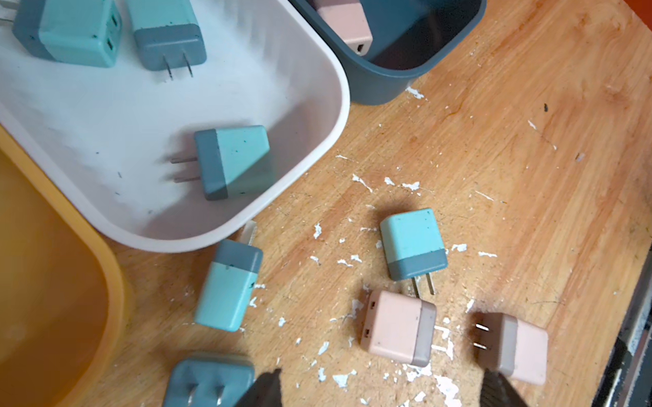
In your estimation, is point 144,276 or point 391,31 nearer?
point 144,276

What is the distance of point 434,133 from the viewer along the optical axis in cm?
30.7

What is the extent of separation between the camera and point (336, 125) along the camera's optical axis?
8.55 inches

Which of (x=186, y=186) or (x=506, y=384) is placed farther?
(x=186, y=186)

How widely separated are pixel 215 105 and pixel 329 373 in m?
0.200

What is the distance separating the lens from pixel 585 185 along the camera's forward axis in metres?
0.328

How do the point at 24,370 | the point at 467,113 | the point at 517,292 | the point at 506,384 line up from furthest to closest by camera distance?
the point at 467,113
the point at 517,292
the point at 24,370
the point at 506,384

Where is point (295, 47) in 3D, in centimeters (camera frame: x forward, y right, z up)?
(25.0, -2.0, 10.5)

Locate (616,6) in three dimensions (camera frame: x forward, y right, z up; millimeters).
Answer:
(416, 404, 258)

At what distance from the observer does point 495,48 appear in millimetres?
349

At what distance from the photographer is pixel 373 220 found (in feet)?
0.906

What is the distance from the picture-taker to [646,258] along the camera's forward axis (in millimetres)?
320

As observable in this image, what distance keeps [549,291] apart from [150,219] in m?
0.325

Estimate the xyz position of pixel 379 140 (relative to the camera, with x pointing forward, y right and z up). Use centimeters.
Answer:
(29.5, 4.8, 5.2)

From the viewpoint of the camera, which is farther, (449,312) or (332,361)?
(449,312)

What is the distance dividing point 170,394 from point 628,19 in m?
0.636

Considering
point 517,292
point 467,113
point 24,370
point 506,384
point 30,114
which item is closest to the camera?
point 506,384

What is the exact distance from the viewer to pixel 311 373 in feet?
0.793

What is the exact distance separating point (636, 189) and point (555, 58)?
169 millimetres

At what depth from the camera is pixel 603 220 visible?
321 mm

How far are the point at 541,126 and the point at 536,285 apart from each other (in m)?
0.158

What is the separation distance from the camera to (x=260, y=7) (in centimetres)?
25.3

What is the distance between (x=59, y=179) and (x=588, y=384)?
0.399 m
